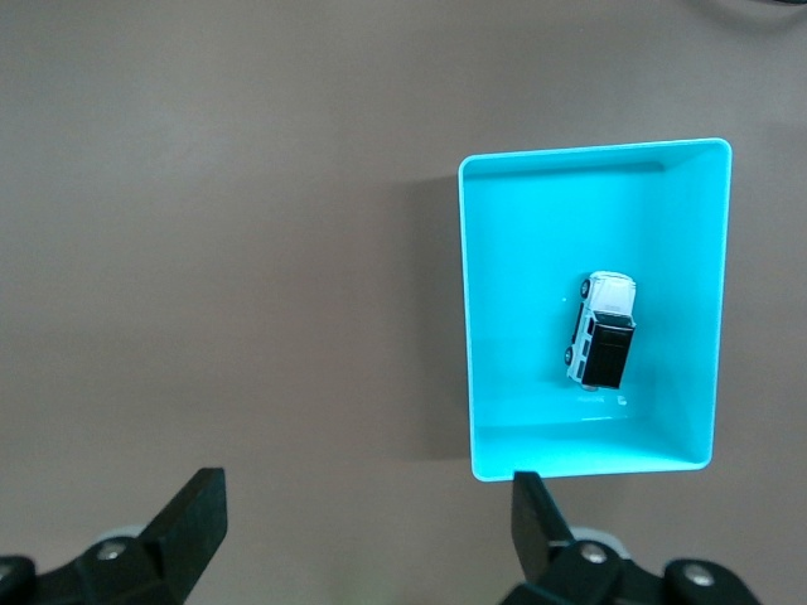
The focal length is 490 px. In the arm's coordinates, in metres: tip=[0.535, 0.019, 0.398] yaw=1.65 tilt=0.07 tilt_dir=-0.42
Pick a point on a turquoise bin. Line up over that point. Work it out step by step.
Turquoise bin: pixel (552, 217)
Spot straight below the gripper: (405, 293)
Error right in the picture ≈ 0.165 m
Error up in the picture ≈ 0.084 m
Picture right, in the arm's axes = (cos(yaw), sin(yaw)) = (cos(1.65), sin(1.65)) = (-0.079, 0.997)
Picture up, in the arm's axes = (-sin(yaw), cos(yaw)) = (-0.997, -0.079)
Move = error right · picture right + error up · picture up = 0.165 · (-0.079, 0.997) + 0.084 · (-0.997, -0.079) = (-0.097, 0.158) m
Goal = tip + move = (0.535, 0.019) + (-0.097, 0.158) = (0.438, 0.177) m
Distance to move = √((-0.097)² + 0.158²) = 0.185 m
Lined up to begin with (within 0.02 m)? 0.185 ≥ 0.02, so no
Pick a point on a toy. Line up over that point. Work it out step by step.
Toy: pixel (595, 358)
Spot straight below the gripper: (405, 293)
Error right in the picture ≈ 0.205 m
Error up in the picture ≈ -0.066 m
Picture right, in the arm's axes = (cos(yaw), sin(yaw)) = (cos(1.65), sin(1.65)) = (-0.079, 0.997)
Picture up, in the arm's axes = (-sin(yaw), cos(yaw)) = (-0.997, -0.079)
Move = error right · picture right + error up · picture up = 0.205 · (-0.079, 0.997) + (-0.066) · (-0.997, -0.079) = (0.050, 0.210) m
Goal = tip + move = (0.535, 0.019) + (0.050, 0.210) = (0.585, 0.229) m
Distance to move = √(0.050² + 0.210²) = 0.216 m
Lined up to begin with (within 0.02 m)? 0.216 ≥ 0.02, so no
